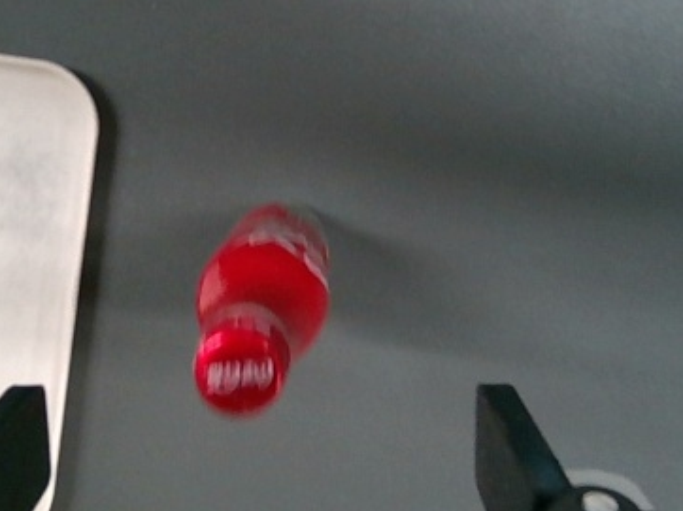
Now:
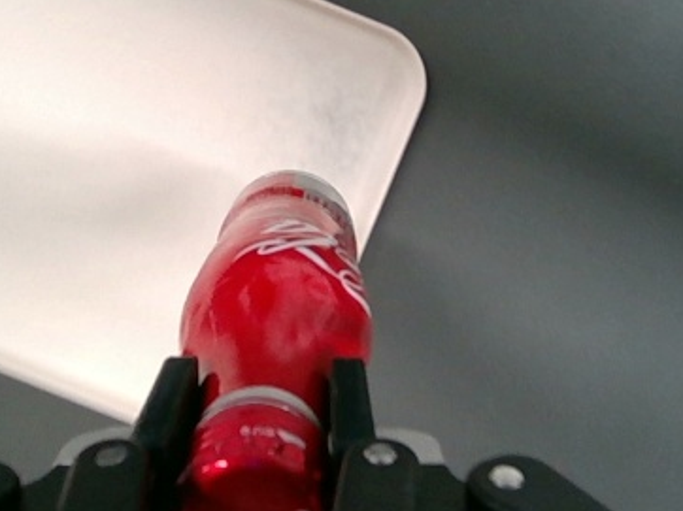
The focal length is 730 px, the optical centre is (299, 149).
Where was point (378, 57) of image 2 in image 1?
[47, 94]
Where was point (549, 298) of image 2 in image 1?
hidden
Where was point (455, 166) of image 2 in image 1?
[161, 189]
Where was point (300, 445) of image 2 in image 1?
moved
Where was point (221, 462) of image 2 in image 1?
moved
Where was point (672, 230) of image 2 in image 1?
[414, 202]
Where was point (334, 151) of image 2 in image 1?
[29, 204]
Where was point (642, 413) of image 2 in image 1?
[431, 405]
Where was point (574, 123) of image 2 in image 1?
[277, 112]
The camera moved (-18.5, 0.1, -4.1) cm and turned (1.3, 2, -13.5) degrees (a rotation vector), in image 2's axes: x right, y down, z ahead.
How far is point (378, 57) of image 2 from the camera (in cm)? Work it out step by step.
In image 1: (47, 94)
Lens distortion: small
Without the rotation = (47, 94) rotated by (-1.3, -2, 13.5) degrees = (37, 49)
Parallax in x = 37 - 378 = -341 px
Pixels from centre = 37 - 299 = -262 px
Depth = (focal length × move right - pixels from centre × move ahead) / parallax = (730 × (-18.5) - (-262) × (-4.1)) / (-341) = (-13505 - 1074.2) / (-341) = -14579.2 / (-341) = 42.8 cm
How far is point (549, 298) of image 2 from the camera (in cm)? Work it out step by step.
In image 1: hidden, so can't triangulate
Depth by eye ≈ 43.4 cm
